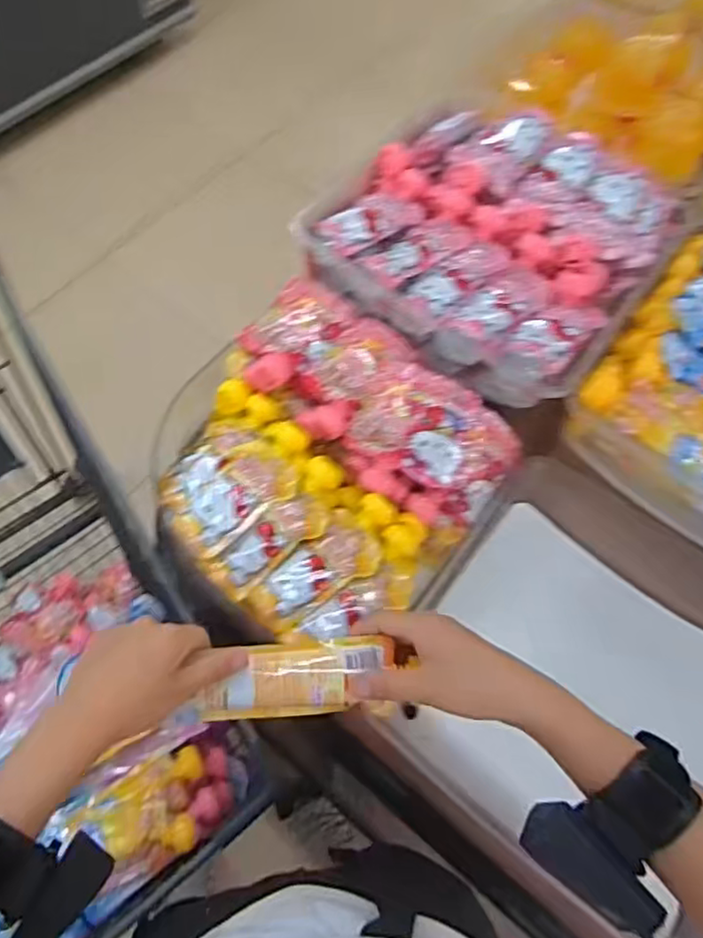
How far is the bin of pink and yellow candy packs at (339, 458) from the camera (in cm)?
60.2
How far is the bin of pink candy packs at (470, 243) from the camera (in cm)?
64.4
